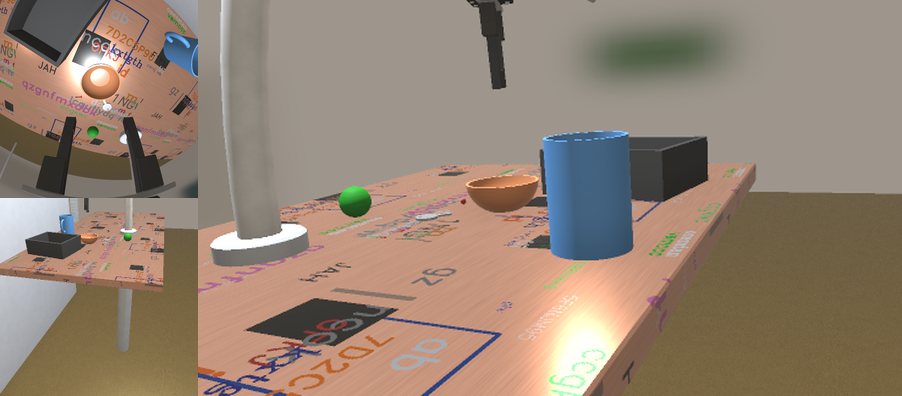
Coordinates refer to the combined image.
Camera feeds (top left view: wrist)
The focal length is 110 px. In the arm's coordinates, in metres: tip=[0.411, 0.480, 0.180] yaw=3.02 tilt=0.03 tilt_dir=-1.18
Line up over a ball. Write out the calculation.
Ball: pixel (92, 131)
Where the gripper would land: (97, 75)
Error right in the picture: about -0.010 m
Error up in the picture: about -0.183 m
Picture right, in the arm's axes = (cos(yaw), sin(yaw)) = (cos(3.02), sin(3.02)) = (-0.993, 0.121)
Picture up, in the arm's axes = (-sin(yaw), cos(yaw)) = (-0.121, -0.993)
Move = error right * picture right + error up * picture up = -0.010 * (-0.993, 0.121) + (-0.183) * (-0.121, -0.993) = (0.032, 0.181) m
Goal = tip + move = (0.411, 0.480) + (0.032, 0.181) = (0.443, 0.661) m
Length of the move = sqrt(0.032^2 + 0.181^2) = 0.184 m
Lined up before the move (within 0.02 m)? 0.184 >= 0.02, so no
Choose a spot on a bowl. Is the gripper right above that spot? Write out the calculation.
Bowl: pixel (100, 81)
Where the gripper would land: (97, 75)
Error right in the picture: about 0.006 m
Error up in the picture: about -0.017 m
Picture right, in the arm's axes = (cos(yaw), sin(yaw)) = (cos(3.02), sin(3.02)) = (-0.993, 0.121)
Picture up, in the arm's axes = (-sin(yaw), cos(yaw)) = (-0.121, -0.993)
Move = error right * picture right + error up * picture up = 0.006 * (-0.993, 0.121) + (-0.017) * (-0.121, -0.993) = (-0.004, 0.018) m
Goal = tip + move = (0.411, 0.480) + (-0.004, 0.018) = (0.407, 0.498) m
Length of the move = sqrt((-0.004)^2 + 0.018^2) = 0.018 m
Lined up (within 0.02 m)? 0.018 < 0.02, so yes
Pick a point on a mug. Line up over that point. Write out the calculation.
Mug: pixel (186, 52)
Where the gripper would land: (97, 75)
Error right in the picture: about 0.167 m
Error up in the picture: about 0.093 m
Picture right, in the arm's axes = (cos(yaw), sin(yaw)) = (cos(3.02), sin(3.02)) = (-0.993, 0.121)
Picture up, in the arm's axes = (-sin(yaw), cos(yaw)) = (-0.121, -0.993)
Move = error right * picture right + error up * picture up = 0.167 * (-0.993, 0.121) + 0.093 * (-0.121, -0.993) = (-0.177, -0.072) m
Goal = tip + move = (0.411, 0.480) + (-0.177, -0.072) = (0.234, 0.408) m
Length of the move = sqrt((-0.177)^2 + (-0.072)^2) = 0.191 m
Lined up before the move (within 0.02 m)? 0.191 >= 0.02, so no
